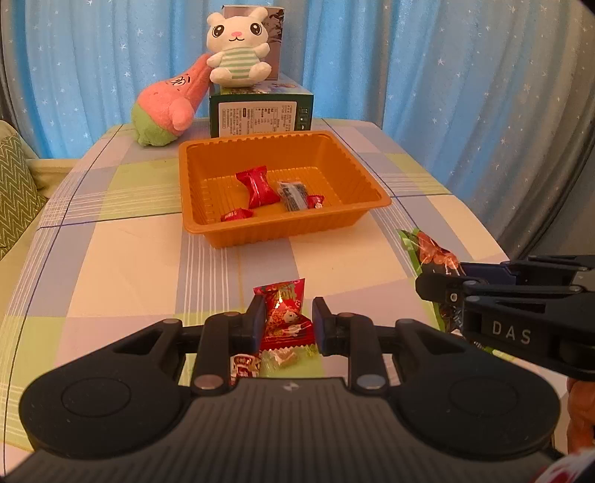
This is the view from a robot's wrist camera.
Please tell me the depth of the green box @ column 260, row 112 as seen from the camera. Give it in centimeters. 49.7 cm
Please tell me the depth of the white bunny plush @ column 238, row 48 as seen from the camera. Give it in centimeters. 43.5 cm
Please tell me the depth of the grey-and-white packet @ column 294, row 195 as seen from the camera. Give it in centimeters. 41.1 cm
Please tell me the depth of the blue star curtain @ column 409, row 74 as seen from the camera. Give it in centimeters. 73.2 cm
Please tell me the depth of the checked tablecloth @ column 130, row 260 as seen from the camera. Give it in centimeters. 32.0 cm
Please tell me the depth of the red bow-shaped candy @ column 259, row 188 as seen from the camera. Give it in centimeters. 40.7 cm
